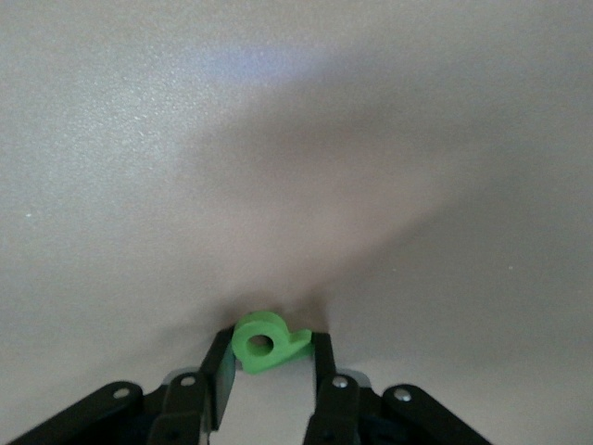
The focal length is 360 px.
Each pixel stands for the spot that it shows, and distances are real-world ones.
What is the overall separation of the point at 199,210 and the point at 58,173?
0.055m

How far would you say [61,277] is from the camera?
149 mm

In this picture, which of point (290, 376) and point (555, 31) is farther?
point (290, 376)

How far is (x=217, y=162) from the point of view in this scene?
0.136 meters

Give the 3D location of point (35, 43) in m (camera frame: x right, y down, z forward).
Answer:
(-0.092, -0.063, 0.124)

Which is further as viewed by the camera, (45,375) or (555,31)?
(45,375)

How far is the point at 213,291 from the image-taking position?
0.495ft

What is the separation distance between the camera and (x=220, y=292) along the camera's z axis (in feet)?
0.496

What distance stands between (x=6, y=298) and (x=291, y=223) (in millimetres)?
126

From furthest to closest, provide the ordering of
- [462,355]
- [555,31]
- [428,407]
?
[462,355] > [555,31] > [428,407]

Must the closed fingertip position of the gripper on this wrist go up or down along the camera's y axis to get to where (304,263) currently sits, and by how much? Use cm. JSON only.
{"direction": "up", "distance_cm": 4.3}

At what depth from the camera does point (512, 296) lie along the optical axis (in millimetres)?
152

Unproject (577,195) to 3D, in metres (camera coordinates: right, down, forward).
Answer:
(0.110, -0.011, 0.140)

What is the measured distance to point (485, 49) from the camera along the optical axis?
4.95 inches

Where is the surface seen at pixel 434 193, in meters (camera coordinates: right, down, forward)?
(0.053, -0.012, 0.140)

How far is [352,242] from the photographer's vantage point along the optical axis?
0.476 ft

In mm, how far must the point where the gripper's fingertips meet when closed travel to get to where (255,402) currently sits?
26

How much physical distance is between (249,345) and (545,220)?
0.433ft

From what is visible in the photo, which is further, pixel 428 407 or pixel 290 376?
pixel 290 376

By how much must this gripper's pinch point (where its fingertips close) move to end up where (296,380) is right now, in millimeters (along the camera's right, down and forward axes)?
(10, 12, 0)

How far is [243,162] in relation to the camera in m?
0.136

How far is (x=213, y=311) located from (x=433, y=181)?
0.344 ft

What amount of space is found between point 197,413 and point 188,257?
64 mm

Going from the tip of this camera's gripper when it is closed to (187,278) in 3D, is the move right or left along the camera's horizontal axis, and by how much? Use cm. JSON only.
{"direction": "left", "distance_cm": 3.6}

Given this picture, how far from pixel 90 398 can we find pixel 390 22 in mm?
156

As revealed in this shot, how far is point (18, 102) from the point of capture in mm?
130

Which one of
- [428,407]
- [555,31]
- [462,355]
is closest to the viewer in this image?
[428,407]
